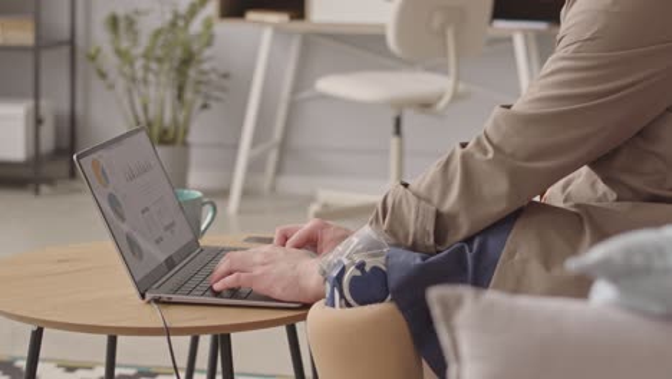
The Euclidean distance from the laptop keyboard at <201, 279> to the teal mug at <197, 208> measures 1.0 ft.
